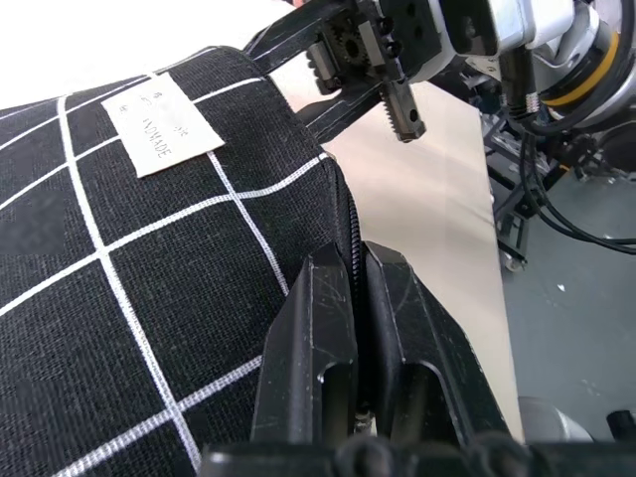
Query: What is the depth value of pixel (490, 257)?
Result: Its depth is about 311 mm.
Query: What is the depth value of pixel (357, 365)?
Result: Its depth is about 62 mm.
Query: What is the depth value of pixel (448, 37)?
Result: Its depth is about 170 mm.
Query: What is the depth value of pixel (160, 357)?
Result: Its depth is about 88 mm.
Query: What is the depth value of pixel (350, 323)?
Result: Its depth is about 66 mm.
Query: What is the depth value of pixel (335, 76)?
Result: Its depth is about 164 mm.
